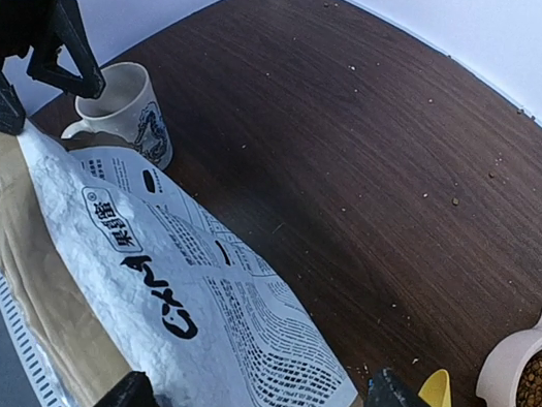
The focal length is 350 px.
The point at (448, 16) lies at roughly 21 inches from the camera.
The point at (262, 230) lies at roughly 16 inches from the camera.
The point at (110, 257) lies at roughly 5 inches from the camera.
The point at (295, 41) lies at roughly 23 inches from the camera.
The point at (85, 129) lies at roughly 14 inches from the camera.
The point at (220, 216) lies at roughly 17 inches from the camera.
